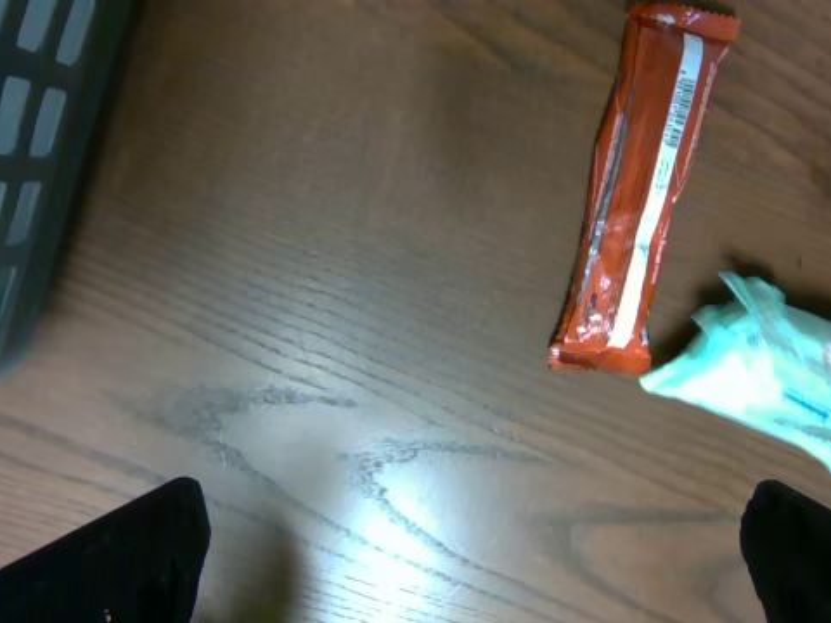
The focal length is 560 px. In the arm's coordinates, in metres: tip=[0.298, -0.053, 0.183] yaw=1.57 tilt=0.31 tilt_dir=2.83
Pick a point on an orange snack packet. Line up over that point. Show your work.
Orange snack packet: at (679, 37)
Where the gripper would land: (434, 318)
Error right in the image ≈ 0.111 m
Error up in the image ≈ 0.132 m
Image right, in the arm's axes = (cos(yaw), sin(yaw)) = (cos(1.57), sin(1.57)) = (0.001, 1.000)
Image up, in the arm's axes = (-sin(yaw), cos(yaw)) = (-1.000, 0.001)
Move = error right * image right + error up * image up = 0.111 * (0.001, 1.000) + 0.132 * (-1.000, 0.001) = (-0.132, 0.111) m
Target = tip + move = (0.298, -0.053) + (-0.132, 0.111) = (0.166, 0.058) m
Distance to move = sqrt((-0.132)^2 + 0.111^2) = 0.172 m
Lined up before the move (within 0.02 m)? 0.172 >= 0.02, so no
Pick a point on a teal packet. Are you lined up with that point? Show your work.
Teal packet: at (778, 369)
Where the gripper would land: (434, 318)
Error right in the image ≈ 0.170 m
Error up in the image ≈ -0.023 m
Image right, in the arm's axes = (cos(yaw), sin(yaw)) = (cos(1.57), sin(1.57)) = (0.001, 1.000)
Image up, in the arm's axes = (-sin(yaw), cos(yaw)) = (-1.000, 0.001)
Move = error right * image right + error up * image up = 0.170 * (0.001, 1.000) + (-0.023) * (-1.000, 0.001) = (0.023, 0.170) m
Target = tip + move = (0.298, -0.053) + (0.023, 0.170) = (0.321, 0.117) m
Distance to move = sqrt(0.023^2 + 0.170^2) = 0.172 m
Lined up (within 0.02 m)? 0.172 >= 0.02, so no
